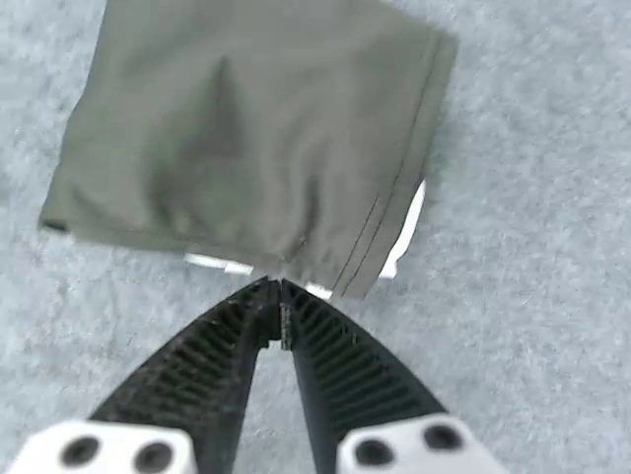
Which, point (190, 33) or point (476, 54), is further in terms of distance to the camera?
point (476, 54)

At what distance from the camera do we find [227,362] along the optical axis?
0.325 ft

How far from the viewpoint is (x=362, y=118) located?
216mm

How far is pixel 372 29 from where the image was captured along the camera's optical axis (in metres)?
0.225

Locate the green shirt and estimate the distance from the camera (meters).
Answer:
(245, 127), 0.210 meters

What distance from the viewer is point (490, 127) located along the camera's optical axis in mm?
302

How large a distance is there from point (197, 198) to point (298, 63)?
79mm

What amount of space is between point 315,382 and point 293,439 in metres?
0.225

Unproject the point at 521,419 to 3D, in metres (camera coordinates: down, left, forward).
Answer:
(0.136, -0.153, 0.325)

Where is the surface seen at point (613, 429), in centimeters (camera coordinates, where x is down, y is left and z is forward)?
(15.2, -23.2, 34.1)

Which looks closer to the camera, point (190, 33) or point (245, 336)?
point (245, 336)

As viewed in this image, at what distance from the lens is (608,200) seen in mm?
322

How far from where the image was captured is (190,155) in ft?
0.662

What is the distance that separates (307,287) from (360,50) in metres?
0.121

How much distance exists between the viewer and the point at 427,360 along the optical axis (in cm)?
30.9

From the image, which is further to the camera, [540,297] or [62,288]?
[540,297]

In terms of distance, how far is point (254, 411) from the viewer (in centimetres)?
28.9

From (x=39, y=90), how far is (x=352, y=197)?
185mm
